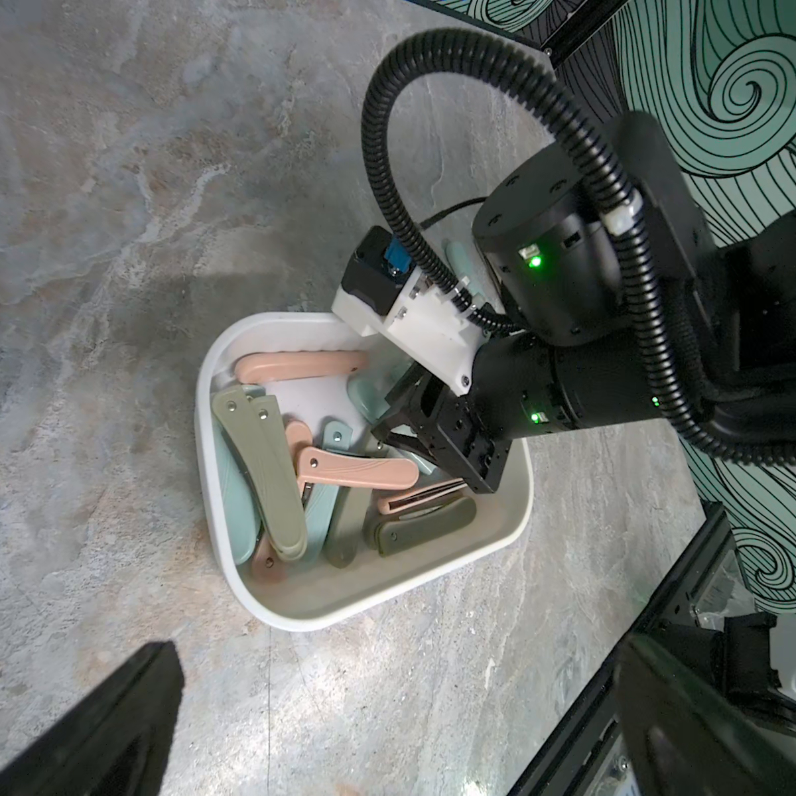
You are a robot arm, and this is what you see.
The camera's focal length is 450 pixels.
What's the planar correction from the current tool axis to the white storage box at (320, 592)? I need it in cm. 4.5 to the left, 13.1 down
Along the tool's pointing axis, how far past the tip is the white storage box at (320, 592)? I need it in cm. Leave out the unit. 13.4
